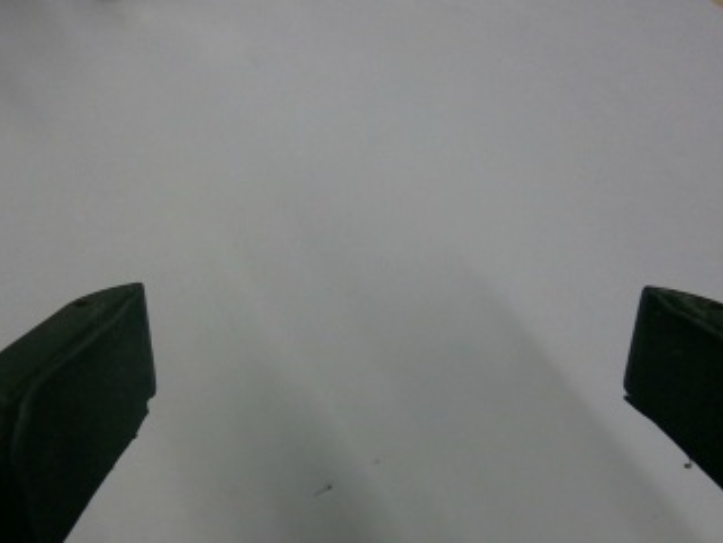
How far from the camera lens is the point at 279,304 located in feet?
0.614

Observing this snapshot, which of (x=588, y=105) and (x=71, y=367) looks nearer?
(x=71, y=367)

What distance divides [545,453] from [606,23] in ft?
0.878

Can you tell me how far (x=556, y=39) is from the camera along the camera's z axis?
11.45 inches

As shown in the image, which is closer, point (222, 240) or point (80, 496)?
point (80, 496)

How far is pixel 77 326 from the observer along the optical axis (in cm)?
6.9

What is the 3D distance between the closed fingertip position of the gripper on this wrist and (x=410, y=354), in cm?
7.7

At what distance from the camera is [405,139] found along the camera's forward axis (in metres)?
0.236

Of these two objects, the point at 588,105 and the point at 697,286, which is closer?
the point at 697,286

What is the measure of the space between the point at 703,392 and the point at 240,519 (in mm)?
131

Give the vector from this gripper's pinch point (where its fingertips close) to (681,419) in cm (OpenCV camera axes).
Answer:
(4.6, 1.7, -3.3)

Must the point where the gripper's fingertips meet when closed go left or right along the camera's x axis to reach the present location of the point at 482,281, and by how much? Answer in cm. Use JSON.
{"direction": "right", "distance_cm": 4.4}

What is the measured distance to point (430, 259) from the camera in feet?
0.675

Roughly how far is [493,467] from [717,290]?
0.134 m

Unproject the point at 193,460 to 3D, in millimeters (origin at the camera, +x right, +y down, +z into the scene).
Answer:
(-55, 61, 157)

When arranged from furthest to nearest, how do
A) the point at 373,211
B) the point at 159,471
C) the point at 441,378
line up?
the point at 373,211 > the point at 441,378 > the point at 159,471

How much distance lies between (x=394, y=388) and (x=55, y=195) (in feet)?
0.512

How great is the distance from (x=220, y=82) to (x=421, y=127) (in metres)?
0.101

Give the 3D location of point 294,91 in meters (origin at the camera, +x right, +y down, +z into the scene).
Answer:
(-0.033, -0.089, 0.242)

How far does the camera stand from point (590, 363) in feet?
0.633

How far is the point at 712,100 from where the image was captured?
28.2 centimetres

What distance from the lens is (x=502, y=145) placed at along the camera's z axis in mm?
243

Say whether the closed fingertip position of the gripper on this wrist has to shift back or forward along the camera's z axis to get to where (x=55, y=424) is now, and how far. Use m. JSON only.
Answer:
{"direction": "back", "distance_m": 0.054}

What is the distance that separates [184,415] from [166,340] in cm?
2.8

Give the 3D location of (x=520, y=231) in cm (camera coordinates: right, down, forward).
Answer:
(7.0, -1.7, 21.9)

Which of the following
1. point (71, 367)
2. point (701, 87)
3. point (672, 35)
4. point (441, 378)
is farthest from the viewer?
point (672, 35)

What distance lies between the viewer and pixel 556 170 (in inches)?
9.44
